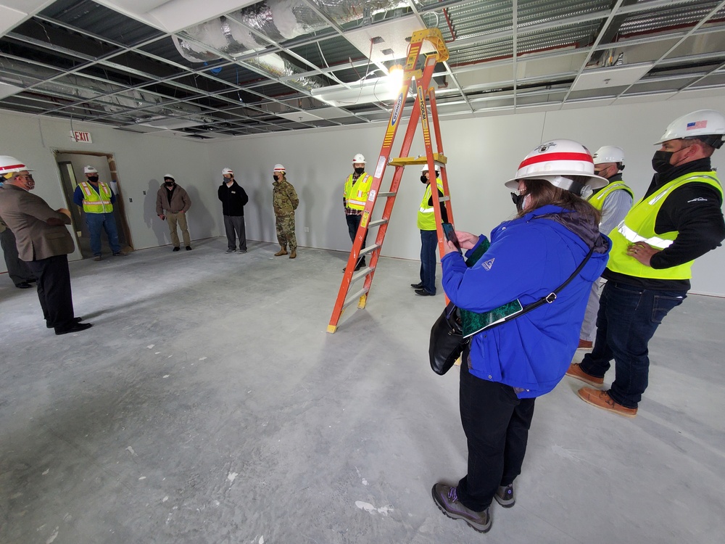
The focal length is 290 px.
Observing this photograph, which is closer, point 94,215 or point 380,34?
point 380,34

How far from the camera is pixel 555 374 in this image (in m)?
0.96

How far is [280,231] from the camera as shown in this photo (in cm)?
567

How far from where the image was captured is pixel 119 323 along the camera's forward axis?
2998mm

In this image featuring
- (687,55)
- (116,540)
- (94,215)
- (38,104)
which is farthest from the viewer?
(94,215)

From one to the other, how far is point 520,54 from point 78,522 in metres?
4.44

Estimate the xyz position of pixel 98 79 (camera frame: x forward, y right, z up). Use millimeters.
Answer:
(3268, -2981, 2171)

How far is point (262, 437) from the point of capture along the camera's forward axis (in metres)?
1.66

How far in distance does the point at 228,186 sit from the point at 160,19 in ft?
12.5

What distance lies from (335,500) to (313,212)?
18.1 ft

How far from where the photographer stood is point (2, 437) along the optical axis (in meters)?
1.66

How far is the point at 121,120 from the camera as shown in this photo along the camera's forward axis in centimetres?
516

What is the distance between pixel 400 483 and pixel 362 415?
1.53 ft

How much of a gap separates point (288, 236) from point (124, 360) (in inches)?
139

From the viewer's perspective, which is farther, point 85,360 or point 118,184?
point 118,184

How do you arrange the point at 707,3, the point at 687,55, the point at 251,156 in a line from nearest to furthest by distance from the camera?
the point at 707,3, the point at 687,55, the point at 251,156

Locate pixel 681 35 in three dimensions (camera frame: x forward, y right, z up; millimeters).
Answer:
(2186, 2410, 1780)

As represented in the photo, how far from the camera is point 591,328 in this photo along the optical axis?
2516 millimetres

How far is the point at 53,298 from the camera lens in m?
2.71

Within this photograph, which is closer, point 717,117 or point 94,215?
point 717,117

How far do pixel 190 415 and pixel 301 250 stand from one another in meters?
4.61

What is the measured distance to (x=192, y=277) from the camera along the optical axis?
4.46 meters

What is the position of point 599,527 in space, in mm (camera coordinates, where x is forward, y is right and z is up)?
(1221, 1001, -1077)
